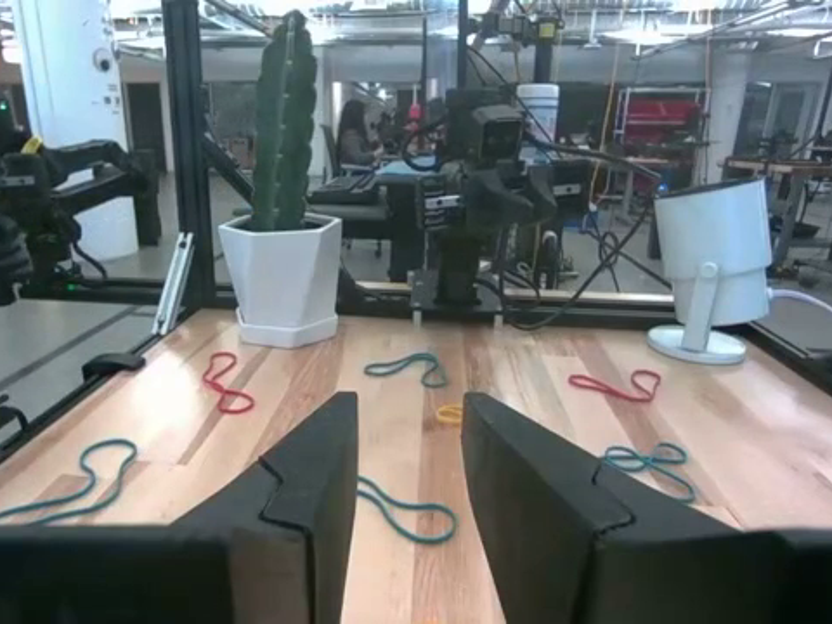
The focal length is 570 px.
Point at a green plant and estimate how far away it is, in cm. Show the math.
Position in the image: (283, 89)
Endpoints: (257, 120), (313, 122)
Size in the image = sqrt((313 - 257)**2 + (122 - 120)**2) = 56 px
Actual size ~ 6.2 cm
Distance from the camera = focal length * actual size / size in the image = 570 * 6.2 / 56 = 63.1 cm
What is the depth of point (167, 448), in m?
0.454
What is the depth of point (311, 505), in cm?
6.3
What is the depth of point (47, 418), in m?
0.486
